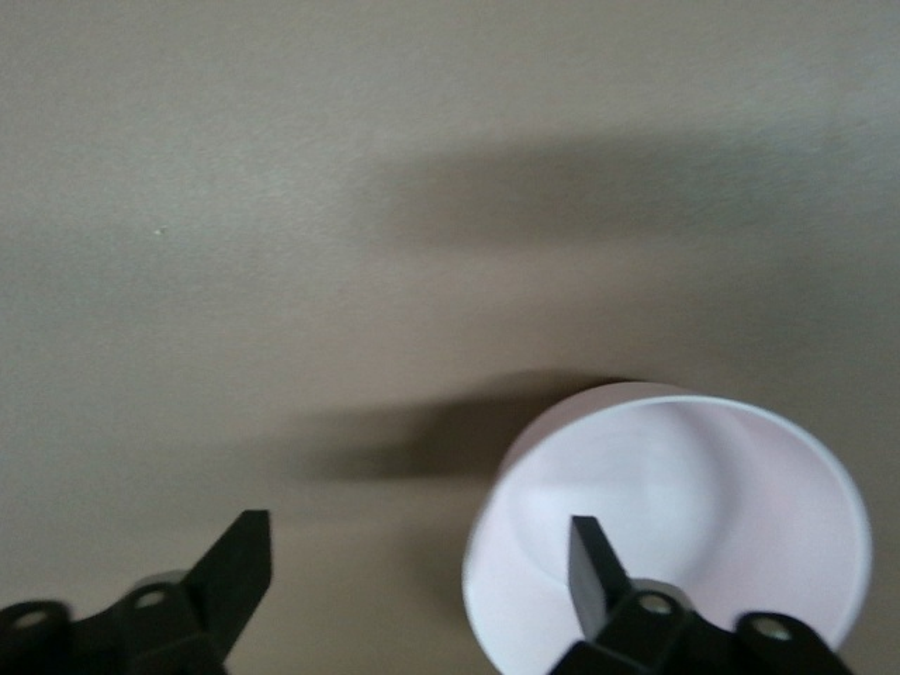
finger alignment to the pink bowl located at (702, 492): right: 101 mm / up: 5 mm
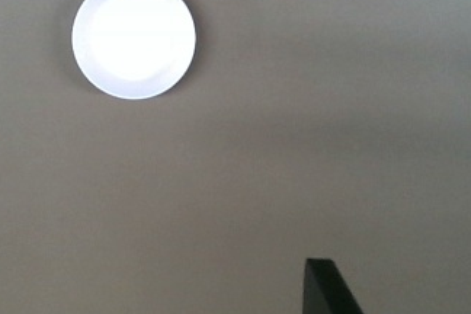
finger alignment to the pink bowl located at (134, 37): left: 32 mm / up: 67 mm
